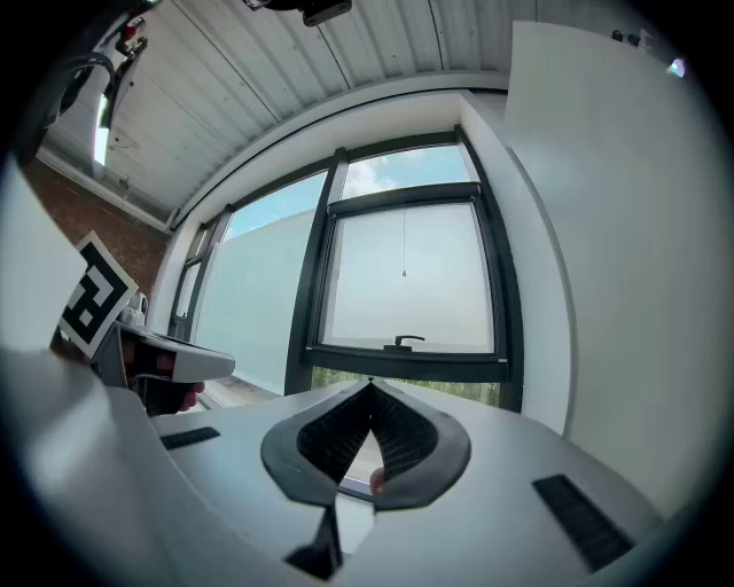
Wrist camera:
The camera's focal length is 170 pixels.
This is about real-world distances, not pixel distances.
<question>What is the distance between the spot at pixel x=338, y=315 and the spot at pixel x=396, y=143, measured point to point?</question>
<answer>The segment joining the spot at pixel x=338, y=315 and the spot at pixel x=396, y=143 has a length of 132.0 cm.</answer>
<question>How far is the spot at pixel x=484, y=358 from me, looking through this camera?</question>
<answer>The camera depth at the spot at pixel x=484, y=358 is 52.7 cm.</answer>
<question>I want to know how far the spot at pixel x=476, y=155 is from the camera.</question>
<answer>The distance between the lens and the spot at pixel x=476, y=155 is 72.5 cm.</answer>
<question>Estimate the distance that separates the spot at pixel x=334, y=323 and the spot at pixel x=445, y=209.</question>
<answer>The spot at pixel x=445, y=209 lies at a distance from the spot at pixel x=334, y=323 of about 81.6 cm.</answer>
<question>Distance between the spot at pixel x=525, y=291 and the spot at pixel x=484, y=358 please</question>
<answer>The vector from the spot at pixel x=525, y=291 to the spot at pixel x=484, y=358 has a length of 26.9 cm.</answer>
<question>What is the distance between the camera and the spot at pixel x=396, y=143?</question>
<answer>The distance between the lens and the spot at pixel x=396, y=143 is 106.6 cm.</answer>
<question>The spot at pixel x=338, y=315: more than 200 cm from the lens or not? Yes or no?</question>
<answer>No.</answer>
